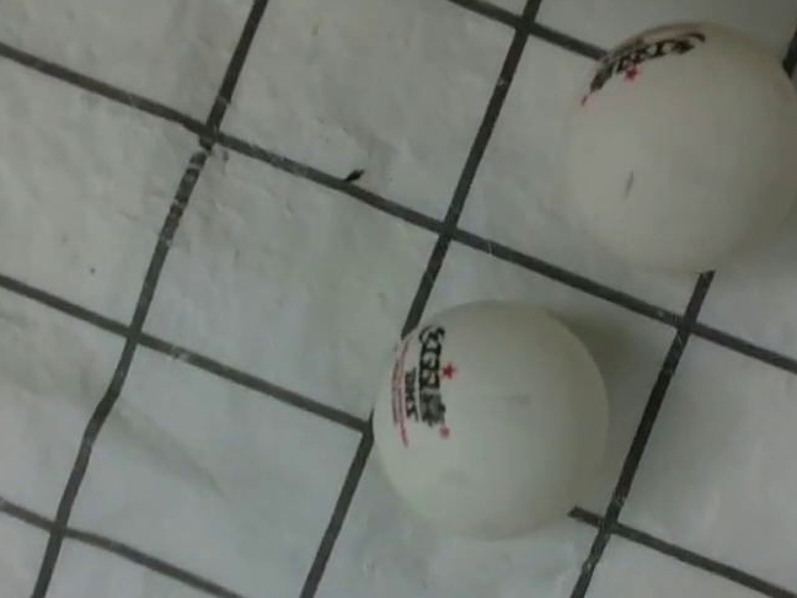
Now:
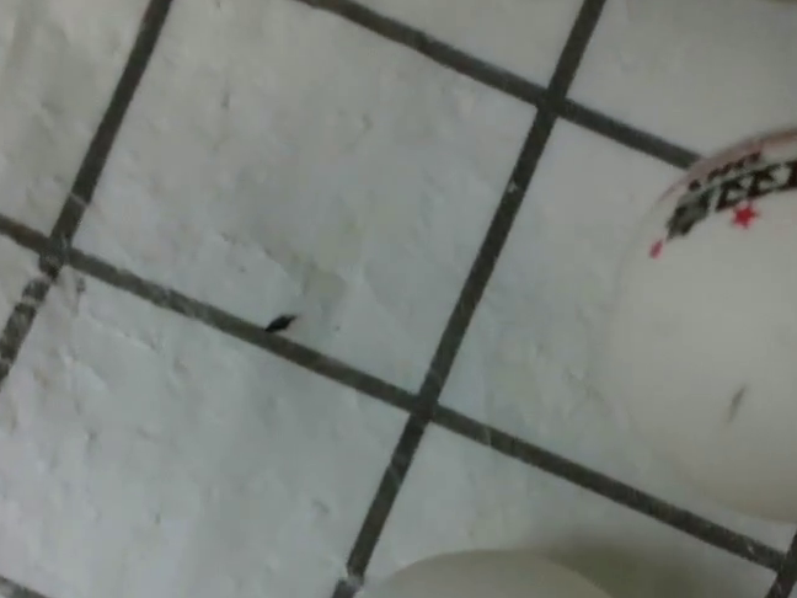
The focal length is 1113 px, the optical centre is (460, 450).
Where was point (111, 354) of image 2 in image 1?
[246, 200]
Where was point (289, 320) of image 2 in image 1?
[359, 174]
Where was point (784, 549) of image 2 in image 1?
[681, 313]
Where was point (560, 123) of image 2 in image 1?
[530, 39]
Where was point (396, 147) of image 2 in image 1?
[425, 59]
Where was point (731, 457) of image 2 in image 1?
[631, 223]
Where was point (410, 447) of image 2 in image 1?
[439, 257]
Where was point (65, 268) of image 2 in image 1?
[216, 145]
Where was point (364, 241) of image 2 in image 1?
[406, 121]
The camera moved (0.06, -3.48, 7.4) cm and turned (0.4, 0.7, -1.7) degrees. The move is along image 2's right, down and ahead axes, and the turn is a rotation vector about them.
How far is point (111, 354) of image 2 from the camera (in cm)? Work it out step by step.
Same point in image 1: (246, 200)
Lens distortion: small
With the camera's turn undone = (246, 200) rotated by (-0.4, -0.7, 1.7) degrees = (240, 201)
Disparity in y = 201 - 354 = -153 px
Pixels from centre = 201 - 450 = -249 px
Depth = (focal length · move down - pixels from centre · move ahead) / disparity = (1113 · (-3.48) - (-249) · 7.4) / (-153) = (-3873.24 - (-1842.6)) / (-153) = -2030.64 / (-153) = 13.3 cm
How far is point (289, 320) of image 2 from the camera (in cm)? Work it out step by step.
Same point in image 1: (359, 174)
Lens distortion: small
With the camera's turn undone = (359, 174) rotated by (-0.4, -0.7, 1.7) degrees = (354, 179)
Disparity in y = 179 - 320 = -141 px
Pixels from centre = 179 - 450 = -271 px
Depth = (focal length · move down - pixels from centre · move ahead) / disparity = (1113 · (-3.48) - (-271) · 7.4) / (-141) = (-3873.24 - (-2005.4)) / (-141) = -1867.84 / (-141) = 13.2 cm
